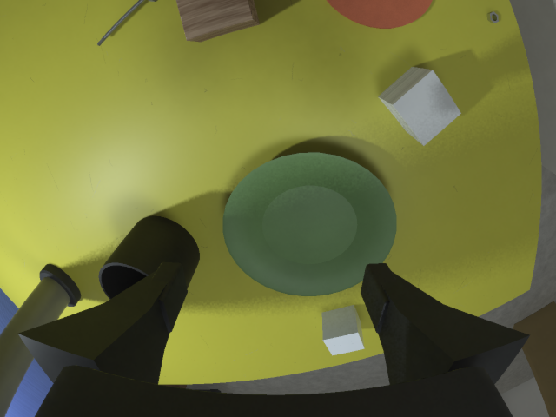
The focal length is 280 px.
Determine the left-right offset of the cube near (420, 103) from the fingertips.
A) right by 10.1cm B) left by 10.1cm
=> A) right by 10.1cm
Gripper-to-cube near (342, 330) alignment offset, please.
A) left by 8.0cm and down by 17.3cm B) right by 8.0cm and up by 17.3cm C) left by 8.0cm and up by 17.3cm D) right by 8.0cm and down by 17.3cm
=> D) right by 8.0cm and down by 17.3cm
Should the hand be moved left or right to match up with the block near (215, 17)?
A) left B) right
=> A) left
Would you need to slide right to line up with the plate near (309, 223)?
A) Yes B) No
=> A) Yes
